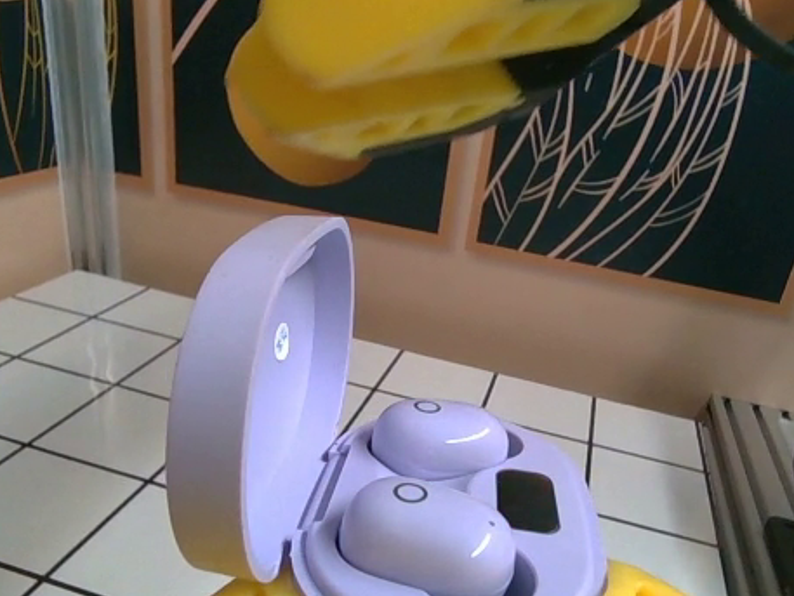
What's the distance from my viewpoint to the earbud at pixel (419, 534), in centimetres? 7.8 cm
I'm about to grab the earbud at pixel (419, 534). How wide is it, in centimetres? 1.2 cm
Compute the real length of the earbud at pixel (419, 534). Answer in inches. 0.8 in
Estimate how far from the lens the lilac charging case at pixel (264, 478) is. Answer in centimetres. 8.8 cm
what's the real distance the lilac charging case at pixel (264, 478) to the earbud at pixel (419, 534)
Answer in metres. 0.023 m
